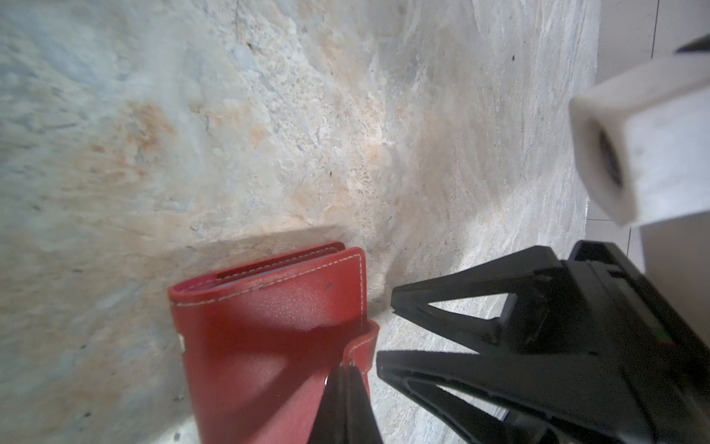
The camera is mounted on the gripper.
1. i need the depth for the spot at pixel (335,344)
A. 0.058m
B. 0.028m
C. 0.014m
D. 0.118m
D.
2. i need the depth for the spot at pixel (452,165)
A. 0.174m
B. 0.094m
A.
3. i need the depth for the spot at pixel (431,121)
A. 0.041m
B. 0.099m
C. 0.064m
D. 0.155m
D.
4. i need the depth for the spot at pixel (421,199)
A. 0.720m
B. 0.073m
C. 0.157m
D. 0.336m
C.
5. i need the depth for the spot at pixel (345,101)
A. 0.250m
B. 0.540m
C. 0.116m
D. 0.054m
C.
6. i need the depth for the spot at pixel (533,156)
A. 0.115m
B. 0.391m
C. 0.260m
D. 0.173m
C.
